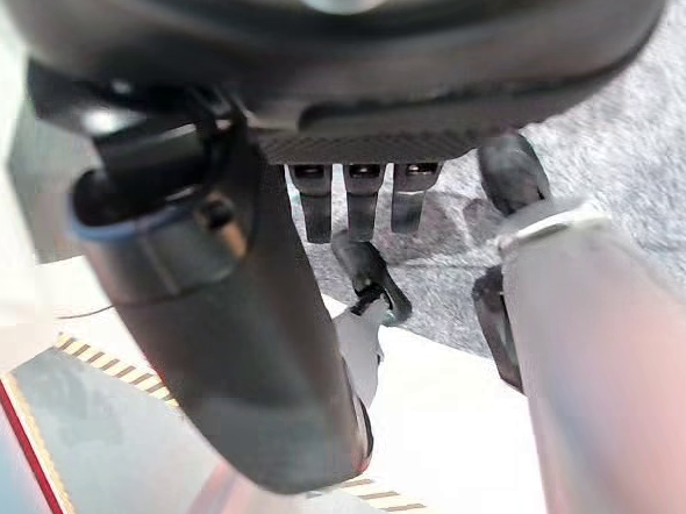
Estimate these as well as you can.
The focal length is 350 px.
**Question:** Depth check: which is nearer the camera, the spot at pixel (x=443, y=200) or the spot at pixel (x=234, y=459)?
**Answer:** The spot at pixel (x=234, y=459).

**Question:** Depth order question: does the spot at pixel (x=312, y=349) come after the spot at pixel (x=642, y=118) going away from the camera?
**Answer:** No.

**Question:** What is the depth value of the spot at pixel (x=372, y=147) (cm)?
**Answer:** About 8.2 centimeters.

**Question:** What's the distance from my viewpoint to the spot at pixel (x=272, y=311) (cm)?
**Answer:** About 6.7 centimeters.

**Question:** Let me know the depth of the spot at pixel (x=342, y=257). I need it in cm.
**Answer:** About 66.9 centimeters.

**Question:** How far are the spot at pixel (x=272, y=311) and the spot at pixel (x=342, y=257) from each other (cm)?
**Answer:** About 60.2 centimeters.

